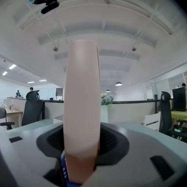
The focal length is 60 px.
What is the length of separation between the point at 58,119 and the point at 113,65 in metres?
4.491

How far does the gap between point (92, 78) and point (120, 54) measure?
4036 mm

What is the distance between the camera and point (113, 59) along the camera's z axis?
3374 mm

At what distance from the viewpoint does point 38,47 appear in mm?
1513

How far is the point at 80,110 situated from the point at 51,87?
20.854 ft

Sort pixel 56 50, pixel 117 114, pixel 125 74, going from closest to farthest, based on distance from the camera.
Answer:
pixel 117 114
pixel 56 50
pixel 125 74

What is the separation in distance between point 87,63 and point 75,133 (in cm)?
10.3

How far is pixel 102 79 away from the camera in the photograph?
5.538 metres

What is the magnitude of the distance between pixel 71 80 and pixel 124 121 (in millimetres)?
826

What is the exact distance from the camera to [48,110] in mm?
624

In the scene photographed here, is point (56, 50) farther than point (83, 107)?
Yes

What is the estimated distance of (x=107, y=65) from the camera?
3980 millimetres

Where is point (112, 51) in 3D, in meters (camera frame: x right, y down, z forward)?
(1.157, -2.324, 2.816)

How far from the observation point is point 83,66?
0.085 metres

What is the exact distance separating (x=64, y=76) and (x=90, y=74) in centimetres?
526.0

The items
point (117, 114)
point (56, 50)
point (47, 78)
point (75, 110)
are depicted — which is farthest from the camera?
point (47, 78)

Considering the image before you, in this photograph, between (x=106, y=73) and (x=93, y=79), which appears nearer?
(x=93, y=79)

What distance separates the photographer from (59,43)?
1.816 meters

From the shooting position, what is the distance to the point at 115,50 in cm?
274.9

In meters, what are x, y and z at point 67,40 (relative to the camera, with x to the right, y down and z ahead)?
(-0.979, -2.216, 1.738)

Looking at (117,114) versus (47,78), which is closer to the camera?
(117,114)

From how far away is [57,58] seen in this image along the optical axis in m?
2.865

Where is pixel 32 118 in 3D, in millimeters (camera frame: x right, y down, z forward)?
(-728, 312, 432)
